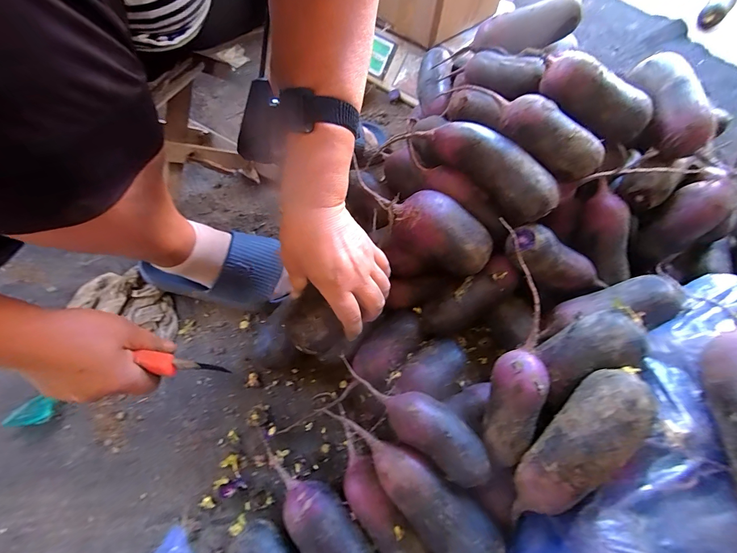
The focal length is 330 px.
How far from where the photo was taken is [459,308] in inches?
16.18

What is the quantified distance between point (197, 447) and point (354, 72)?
466mm

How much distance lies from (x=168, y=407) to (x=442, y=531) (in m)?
0.371

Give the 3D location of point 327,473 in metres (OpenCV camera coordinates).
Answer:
(-0.051, 0.247, 0.412)

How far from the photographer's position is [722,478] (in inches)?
10.54

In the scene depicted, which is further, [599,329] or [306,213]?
[599,329]

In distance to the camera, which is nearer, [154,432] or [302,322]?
[302,322]

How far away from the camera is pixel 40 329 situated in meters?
0.269

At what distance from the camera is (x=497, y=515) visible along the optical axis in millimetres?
341

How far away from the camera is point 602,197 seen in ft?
1.414

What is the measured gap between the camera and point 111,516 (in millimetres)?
389

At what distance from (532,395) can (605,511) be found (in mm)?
103

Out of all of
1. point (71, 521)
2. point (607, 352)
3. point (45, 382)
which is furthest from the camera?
point (71, 521)

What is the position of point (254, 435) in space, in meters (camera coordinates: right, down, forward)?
(-0.149, 0.207, 0.430)

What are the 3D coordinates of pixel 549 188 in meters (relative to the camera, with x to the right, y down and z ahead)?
(0.206, -0.101, 0.376)

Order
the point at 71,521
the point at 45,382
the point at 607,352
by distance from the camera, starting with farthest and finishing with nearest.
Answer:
1. the point at 71,521
2. the point at 607,352
3. the point at 45,382

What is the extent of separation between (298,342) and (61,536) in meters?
0.368

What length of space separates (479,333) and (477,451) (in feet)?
0.629

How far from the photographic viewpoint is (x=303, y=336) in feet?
1.074

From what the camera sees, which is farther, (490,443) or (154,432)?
(154,432)

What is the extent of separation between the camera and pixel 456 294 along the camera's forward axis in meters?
0.418

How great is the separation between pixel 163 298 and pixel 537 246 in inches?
21.15

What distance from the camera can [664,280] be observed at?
0.379 m
